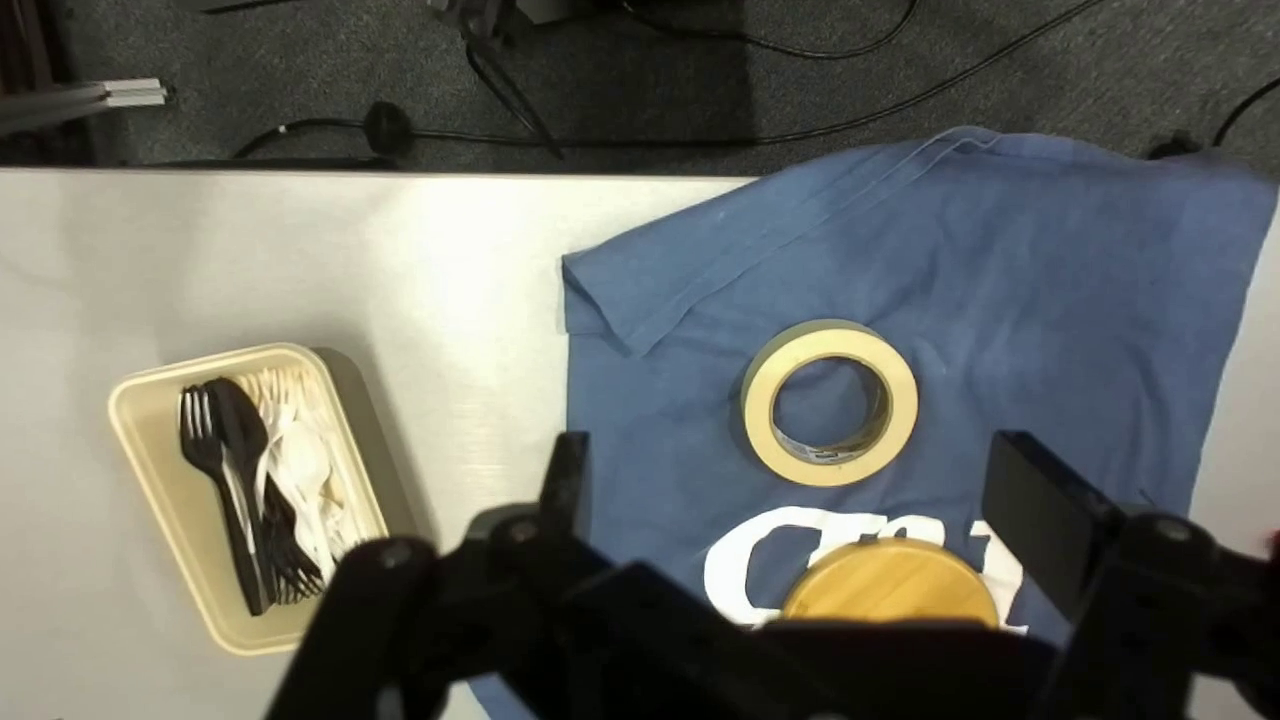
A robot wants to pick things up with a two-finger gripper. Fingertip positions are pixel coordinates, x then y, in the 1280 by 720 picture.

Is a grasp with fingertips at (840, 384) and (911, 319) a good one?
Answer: Yes

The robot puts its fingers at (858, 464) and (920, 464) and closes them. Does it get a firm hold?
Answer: No

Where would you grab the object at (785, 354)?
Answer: [[857, 386], [918, 357]]

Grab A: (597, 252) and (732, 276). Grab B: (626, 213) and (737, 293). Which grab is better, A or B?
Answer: B

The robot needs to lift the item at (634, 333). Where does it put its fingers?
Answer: [[653, 198], [728, 302]]

